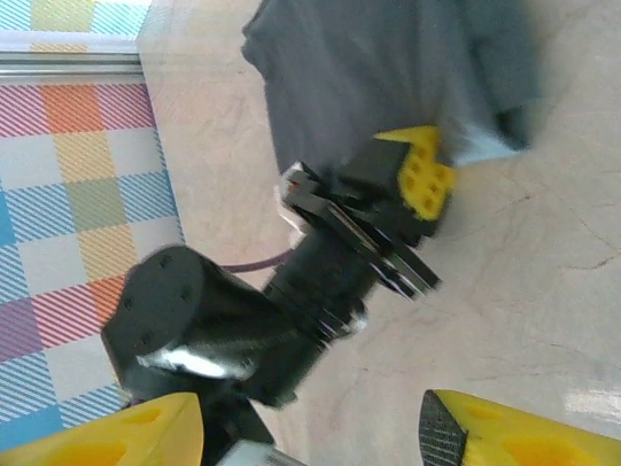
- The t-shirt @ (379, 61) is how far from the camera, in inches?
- Around 13.0 in.
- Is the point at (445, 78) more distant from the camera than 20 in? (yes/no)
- no
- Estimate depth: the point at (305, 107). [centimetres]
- Approximately 41.2 cm.
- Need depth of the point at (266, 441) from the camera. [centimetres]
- Maybe 25.0 cm.
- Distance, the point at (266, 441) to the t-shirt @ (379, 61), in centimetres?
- Approximately 26.6 cm.
